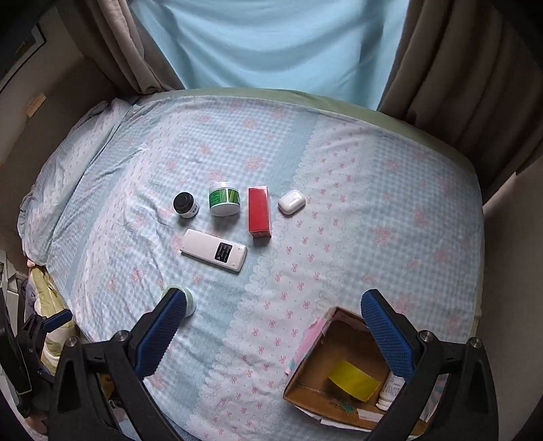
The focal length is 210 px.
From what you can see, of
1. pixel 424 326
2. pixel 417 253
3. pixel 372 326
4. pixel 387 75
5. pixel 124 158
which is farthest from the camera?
pixel 124 158

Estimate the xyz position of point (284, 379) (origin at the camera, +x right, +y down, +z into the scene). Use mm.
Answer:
(25, 295, 339)

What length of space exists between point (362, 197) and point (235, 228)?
305 millimetres

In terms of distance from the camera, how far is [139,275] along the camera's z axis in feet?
1.492

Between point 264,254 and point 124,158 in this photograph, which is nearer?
point 264,254

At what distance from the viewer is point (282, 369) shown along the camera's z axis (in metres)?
0.348

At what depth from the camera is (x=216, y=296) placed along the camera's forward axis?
1.376 ft

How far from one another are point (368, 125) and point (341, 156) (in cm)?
15.4

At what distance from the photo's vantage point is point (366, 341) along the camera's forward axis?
339 millimetres

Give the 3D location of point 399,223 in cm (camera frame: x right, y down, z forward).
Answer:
(29.2, -1.9, 41.4)

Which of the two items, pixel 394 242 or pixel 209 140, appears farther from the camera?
pixel 209 140

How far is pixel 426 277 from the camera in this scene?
0.362 m

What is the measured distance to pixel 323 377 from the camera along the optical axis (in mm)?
324

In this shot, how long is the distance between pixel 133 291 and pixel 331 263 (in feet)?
1.610

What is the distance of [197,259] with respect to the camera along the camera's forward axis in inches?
17.90

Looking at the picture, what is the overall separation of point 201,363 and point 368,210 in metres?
0.503

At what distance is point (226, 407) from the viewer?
0.320 meters

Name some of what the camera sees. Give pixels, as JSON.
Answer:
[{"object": "green tin", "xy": [190, 301]}, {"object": "light blue curtain", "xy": [271, 40]}]
